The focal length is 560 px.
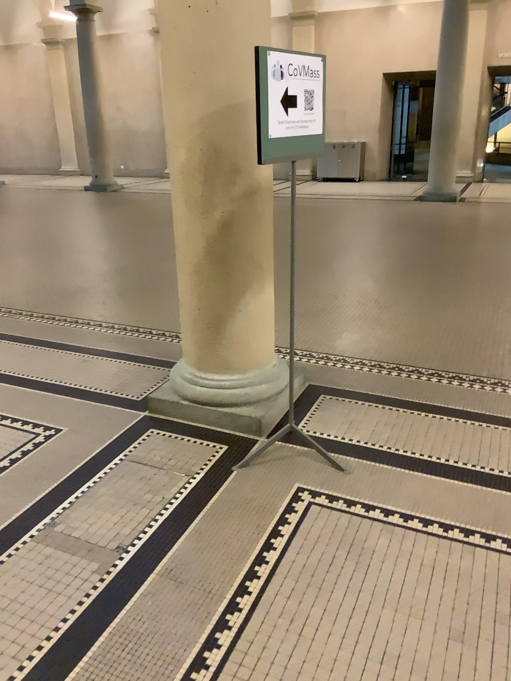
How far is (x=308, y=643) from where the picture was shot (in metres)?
1.81

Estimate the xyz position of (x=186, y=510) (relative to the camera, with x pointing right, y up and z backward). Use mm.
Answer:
(-293, -765, -2430)

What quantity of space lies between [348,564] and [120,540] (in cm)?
91

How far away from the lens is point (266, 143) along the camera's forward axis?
7.06 ft

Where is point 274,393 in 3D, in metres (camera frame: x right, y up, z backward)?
(0.11, -0.34, -3.18)

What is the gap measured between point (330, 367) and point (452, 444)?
113cm

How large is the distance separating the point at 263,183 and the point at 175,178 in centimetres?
44

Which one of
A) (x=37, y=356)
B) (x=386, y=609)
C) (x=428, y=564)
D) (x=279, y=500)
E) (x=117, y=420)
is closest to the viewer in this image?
(x=386, y=609)

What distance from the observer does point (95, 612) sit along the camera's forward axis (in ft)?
6.33

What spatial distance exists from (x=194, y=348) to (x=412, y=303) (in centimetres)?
255

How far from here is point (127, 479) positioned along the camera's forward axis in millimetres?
2660

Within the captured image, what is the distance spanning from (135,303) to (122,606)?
3.33m

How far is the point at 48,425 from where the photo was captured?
3.15 m

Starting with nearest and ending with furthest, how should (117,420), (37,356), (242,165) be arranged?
(242,165), (117,420), (37,356)

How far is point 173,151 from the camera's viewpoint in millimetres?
2742

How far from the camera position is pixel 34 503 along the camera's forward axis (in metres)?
2.50

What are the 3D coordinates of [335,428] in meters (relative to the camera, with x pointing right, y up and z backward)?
(0.44, -0.52, -3.07)

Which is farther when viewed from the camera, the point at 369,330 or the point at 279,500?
the point at 369,330

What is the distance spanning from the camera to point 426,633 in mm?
1835

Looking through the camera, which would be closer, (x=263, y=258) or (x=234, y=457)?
(x=234, y=457)

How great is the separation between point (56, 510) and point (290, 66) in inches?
82.3

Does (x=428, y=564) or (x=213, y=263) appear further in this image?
(x=213, y=263)

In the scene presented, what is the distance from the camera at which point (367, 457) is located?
2.78m
